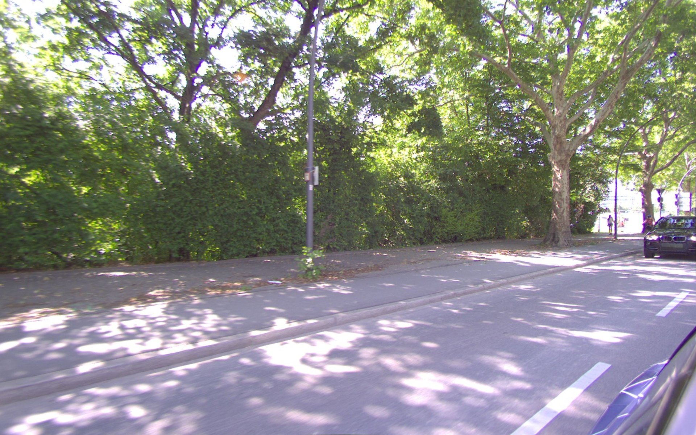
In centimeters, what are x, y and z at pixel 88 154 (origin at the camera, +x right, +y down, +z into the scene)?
(-586, -130, 829)

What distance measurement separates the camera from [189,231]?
9619 mm

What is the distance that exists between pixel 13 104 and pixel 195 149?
144 inches

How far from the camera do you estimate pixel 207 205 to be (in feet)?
32.0

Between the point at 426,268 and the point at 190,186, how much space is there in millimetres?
6627

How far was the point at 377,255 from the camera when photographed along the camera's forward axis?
1261 cm

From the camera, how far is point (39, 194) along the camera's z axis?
25.1 feet

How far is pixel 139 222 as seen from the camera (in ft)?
30.3

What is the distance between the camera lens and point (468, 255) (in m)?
13.0

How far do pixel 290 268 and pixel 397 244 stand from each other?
7020mm

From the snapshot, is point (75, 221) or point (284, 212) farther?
point (284, 212)

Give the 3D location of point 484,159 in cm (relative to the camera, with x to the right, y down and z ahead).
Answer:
(885, -325, 2264)

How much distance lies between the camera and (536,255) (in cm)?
1326

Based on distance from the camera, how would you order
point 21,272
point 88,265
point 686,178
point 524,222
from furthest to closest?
point 686,178, point 524,222, point 88,265, point 21,272

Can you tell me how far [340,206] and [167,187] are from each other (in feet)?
18.6

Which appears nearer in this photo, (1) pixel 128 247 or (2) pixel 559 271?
(1) pixel 128 247

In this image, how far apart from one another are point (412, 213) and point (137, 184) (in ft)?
35.3

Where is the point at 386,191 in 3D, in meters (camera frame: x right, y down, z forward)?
(1.87, -0.89, 15.41)

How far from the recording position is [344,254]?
12.6 m

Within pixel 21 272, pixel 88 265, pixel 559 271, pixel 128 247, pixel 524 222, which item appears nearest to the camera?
pixel 21 272

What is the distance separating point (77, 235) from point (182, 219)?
221cm

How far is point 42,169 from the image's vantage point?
771 centimetres

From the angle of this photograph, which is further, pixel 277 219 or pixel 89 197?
pixel 277 219
